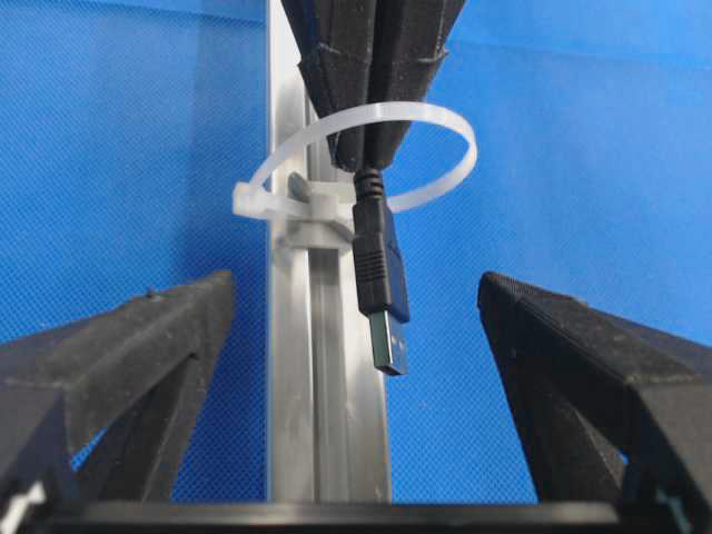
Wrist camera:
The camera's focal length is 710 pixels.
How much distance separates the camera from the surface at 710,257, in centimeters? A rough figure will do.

It's about 25cm away.

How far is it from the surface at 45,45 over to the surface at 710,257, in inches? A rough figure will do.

Estimated: 9in.

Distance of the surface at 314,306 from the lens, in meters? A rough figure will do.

The depth is 0.18m.

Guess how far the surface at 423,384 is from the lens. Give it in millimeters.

Its depth is about 207mm.

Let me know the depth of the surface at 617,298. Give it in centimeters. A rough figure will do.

Estimated at 23cm.

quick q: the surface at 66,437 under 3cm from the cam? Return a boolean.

False

